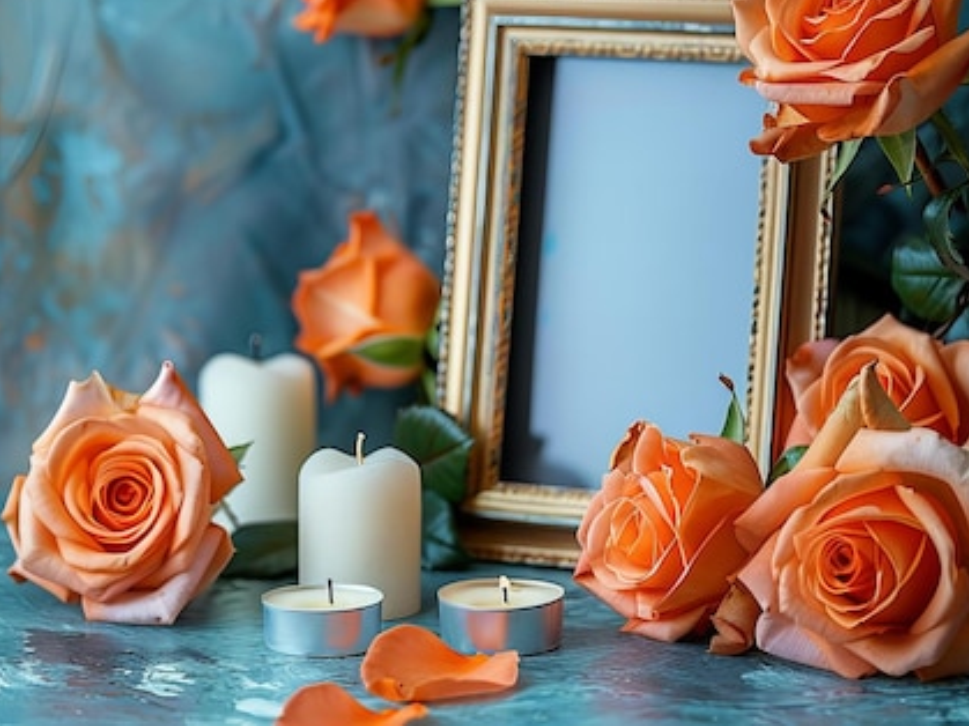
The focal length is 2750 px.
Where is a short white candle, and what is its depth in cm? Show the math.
Pixel: (262, 426)
Edges: (255, 359), (274, 521)
Span in the image = sqrt((274 - 255)^2 + (521 - 359)^2) = 163 px
Physical span: about 5.8 cm
Depth = focal length * physical span / span in the image = 2750 * 5.8 / 163 = 97.9 cm
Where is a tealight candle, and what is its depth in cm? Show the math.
Pixel: (500, 616)
Edges: (438, 613), (563, 616)
Span in the image = sqrt((563 - 438)^2 + (616 - 613)^2) = 125 px
Physical span: about 3.8 cm
Depth = focal length * physical span / span in the image = 2750 * 3.8 / 125 = 83.6 cm
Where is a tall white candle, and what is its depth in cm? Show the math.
Pixel: (364, 523)
Edges: (336, 449), (396, 618)
Span in the image = sqrt((396 - 336)^2 + (618 - 449)^2) = 179 px
Physical span: about 5.8 cm
Depth = focal length * physical span / span in the image = 2750 * 5.8 / 179 = 89.1 cm
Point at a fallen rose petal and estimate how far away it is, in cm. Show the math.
Pixel: (431, 669)
Edges: (364, 662), (516, 676)
Span in the image = sqrt((516 - 364)^2 + (676 - 662)^2) = 153 px
Physical span: about 4.5 cm
Depth = focal length * physical span / span in the image = 2750 * 4.5 / 153 = 80.9 cm
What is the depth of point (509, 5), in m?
0.960
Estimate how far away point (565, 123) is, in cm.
96.1
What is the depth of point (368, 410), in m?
1.041
